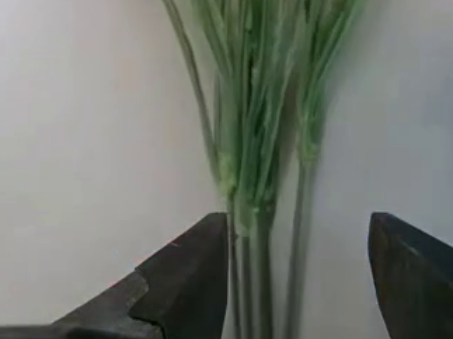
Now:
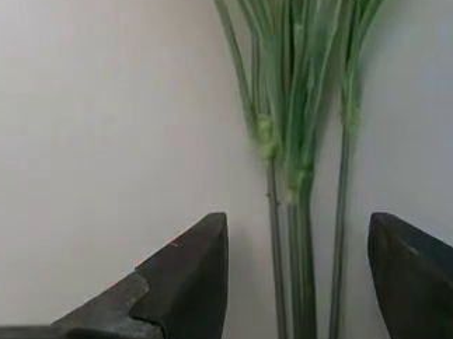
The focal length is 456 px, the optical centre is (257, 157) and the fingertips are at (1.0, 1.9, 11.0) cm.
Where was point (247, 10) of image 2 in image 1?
[209, 51]
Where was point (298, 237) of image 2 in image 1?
[256, 262]
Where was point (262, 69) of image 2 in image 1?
[224, 107]
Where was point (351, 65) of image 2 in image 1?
[307, 102]
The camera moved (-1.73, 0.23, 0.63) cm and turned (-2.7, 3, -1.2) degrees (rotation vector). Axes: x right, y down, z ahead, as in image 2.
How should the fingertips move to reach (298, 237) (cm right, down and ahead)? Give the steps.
Same point in image 1: (256, 262)
Lens distortion: small
Corrected for the turn = (256, 262) rotated by (2.7, -3, 1.2) degrees = (230, 239)
Shift in x = 230 - 298 = -68 px
Pixels from centre = 230 - 257 = -27 px
Depth = (focal length * move right - pixels from centre * move ahead) / shift = (456 * (-1.73) - (-27) * 0.63) / (-68) = (-788.88 - (-17.01)) / (-68) = -771.87 / (-68) = 11.4 cm
Right of the camera = (x - centre x) * depth / focal length = (298 - 257) * 11.4 / 456 = 1.0 cm
Down from the camera = (y - centre y) * depth / focal length = (237 - 157) * 11.4 / 456 = 2.0 cm
Offset = (right, down, depth) - fingertips = (1.0, 2.0, 11.4) - (1.0, 1.9, 11.0) = (0.0, 0.1, 0.4) cm
Between the fingers? yes
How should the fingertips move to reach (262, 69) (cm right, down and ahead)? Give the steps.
Same point in image 1: (224, 107)
Lens distortion: small
Corrected for the turn = (224, 107) rotated by (2.7, -3, 1.2) degrees = (201, 84)
Shift in x = 201 - 262 = -61 px
Pixels from centre = 201 - 257 = -56 px
Depth = (focal length * move right - pixels from centre * move ahead) / shift = (456 * (-1.73) - (-56) * 0.63) / (-61) = (-788.88 - (-35.28)) / (-61) = -753.6 / (-61) = 12.4 cm
Right of the camera = (x - centre x) * depth / focal length = (262 - 257) * 12.4 / 456 = 0.1 cm
Down from the camera = (y - centre y) * depth / focal length = (69 - 157) * 12.4 / 456 = -2.4 cm
Offset = (right, down, depth) - fingertips = (0.1, -2.4, 12.4) - (1.0, 1.9, 11.0) = (-0.9, -4.3, 1.4) cm
Between the fingers? no
